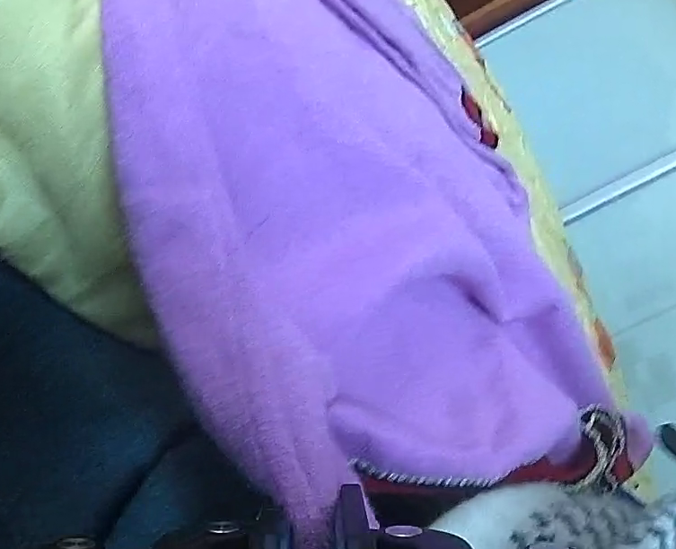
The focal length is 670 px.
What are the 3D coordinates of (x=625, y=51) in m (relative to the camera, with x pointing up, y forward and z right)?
(0.560, 1.471, 0.699)

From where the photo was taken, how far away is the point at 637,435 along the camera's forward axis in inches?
15.14

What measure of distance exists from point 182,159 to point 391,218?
3.47 inches

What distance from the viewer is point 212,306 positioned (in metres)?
0.15

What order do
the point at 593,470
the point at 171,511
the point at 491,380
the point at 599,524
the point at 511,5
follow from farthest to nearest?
the point at 511,5 > the point at 593,470 > the point at 491,380 > the point at 599,524 > the point at 171,511

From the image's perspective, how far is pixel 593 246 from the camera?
121.8cm

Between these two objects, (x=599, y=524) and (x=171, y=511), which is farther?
(x=599, y=524)

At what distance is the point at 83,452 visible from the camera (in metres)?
0.19

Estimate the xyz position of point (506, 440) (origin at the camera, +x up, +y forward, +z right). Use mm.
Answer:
(-60, 235, 62)

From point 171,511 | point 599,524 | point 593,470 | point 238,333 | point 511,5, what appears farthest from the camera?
point 511,5

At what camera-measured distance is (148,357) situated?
21.2cm

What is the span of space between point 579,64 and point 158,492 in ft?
5.32

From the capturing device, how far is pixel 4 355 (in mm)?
194

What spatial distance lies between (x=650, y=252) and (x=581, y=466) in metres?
0.96

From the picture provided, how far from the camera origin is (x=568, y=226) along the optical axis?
1281mm

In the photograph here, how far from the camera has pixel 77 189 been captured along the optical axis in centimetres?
17.4

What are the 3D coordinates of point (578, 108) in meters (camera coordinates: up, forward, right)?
(0.397, 1.459, 0.558)

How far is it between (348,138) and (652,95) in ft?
4.46

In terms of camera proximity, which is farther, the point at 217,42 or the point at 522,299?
the point at 522,299

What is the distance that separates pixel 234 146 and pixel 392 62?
22.4 cm

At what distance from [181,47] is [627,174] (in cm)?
126.9

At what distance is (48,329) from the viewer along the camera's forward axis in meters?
0.20

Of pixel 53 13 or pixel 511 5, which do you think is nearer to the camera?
pixel 53 13
